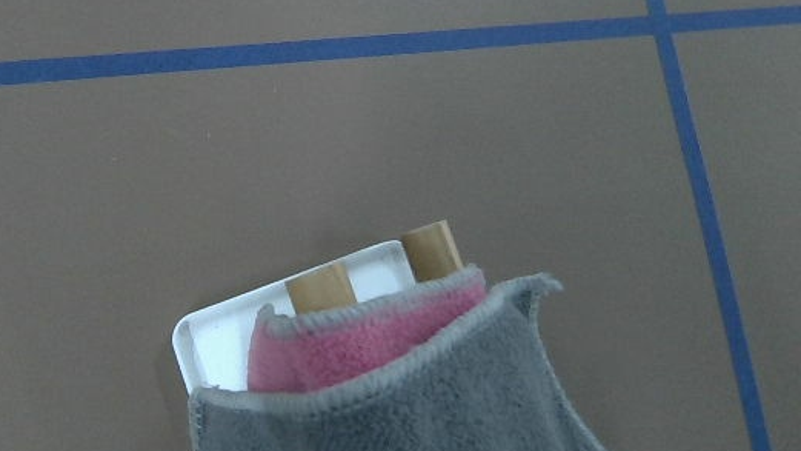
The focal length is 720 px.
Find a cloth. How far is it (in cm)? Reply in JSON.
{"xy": [311, 351], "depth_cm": 16.3}
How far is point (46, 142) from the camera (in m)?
0.291
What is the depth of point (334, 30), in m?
0.326
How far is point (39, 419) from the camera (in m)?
0.272
